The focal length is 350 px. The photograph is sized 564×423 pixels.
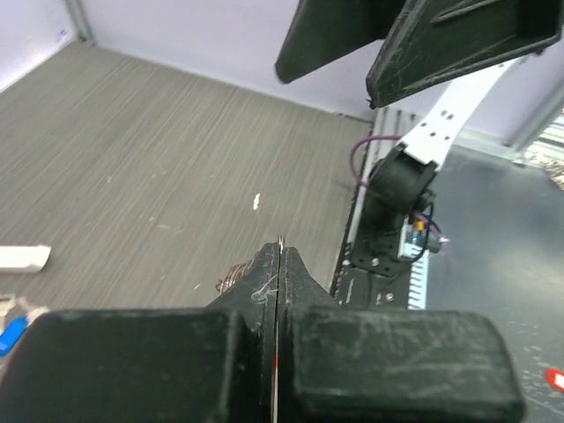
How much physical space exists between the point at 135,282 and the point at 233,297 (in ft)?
1.408

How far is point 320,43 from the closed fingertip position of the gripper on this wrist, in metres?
0.139

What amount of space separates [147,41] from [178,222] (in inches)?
19.73

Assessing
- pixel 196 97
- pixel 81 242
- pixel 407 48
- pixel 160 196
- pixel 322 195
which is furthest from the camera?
pixel 196 97

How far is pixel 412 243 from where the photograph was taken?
0.552 metres

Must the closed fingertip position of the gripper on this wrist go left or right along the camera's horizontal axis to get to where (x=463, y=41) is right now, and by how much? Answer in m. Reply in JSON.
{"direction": "right", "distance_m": 0.074}

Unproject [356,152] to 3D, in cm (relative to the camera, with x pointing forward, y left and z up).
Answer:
(66.4, -14.3, 11.7)

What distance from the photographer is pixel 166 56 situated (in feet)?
2.603

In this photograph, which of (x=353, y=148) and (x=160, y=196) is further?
(x=353, y=148)

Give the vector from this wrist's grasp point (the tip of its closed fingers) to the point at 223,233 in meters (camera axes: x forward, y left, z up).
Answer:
(0.378, 0.087, -0.015)

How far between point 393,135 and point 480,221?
0.235 metres

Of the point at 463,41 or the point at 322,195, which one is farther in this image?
the point at 322,195

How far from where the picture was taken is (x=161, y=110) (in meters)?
0.675

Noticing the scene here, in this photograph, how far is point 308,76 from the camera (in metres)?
0.720

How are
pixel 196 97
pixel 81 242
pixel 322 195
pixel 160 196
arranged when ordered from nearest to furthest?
pixel 81 242 < pixel 160 196 < pixel 322 195 < pixel 196 97

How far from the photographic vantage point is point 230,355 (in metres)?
0.034

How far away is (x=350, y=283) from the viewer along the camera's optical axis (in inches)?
19.65

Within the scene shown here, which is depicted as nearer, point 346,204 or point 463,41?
point 463,41

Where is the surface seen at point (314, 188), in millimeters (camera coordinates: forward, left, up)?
(599, -56, 43)

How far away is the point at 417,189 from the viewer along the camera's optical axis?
0.437m

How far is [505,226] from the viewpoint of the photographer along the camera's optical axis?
58.8cm

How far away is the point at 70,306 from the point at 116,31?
0.651 m

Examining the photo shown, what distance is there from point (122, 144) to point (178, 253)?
25.2 centimetres

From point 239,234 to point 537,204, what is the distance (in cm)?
54.6

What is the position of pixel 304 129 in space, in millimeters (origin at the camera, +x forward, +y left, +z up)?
(685, -45, 164)

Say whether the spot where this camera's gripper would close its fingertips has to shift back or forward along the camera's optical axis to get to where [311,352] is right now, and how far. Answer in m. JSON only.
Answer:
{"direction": "back", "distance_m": 0.115}

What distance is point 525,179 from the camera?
664mm
